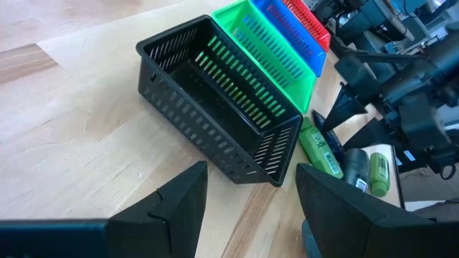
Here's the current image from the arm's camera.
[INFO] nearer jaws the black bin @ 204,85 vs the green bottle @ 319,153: The black bin.
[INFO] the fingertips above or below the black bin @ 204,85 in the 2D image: Below.
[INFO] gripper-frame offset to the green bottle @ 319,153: Right by 10.8 cm; down by 8.0 cm; forward by 18.8 cm.
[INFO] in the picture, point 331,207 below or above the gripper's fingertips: Below.
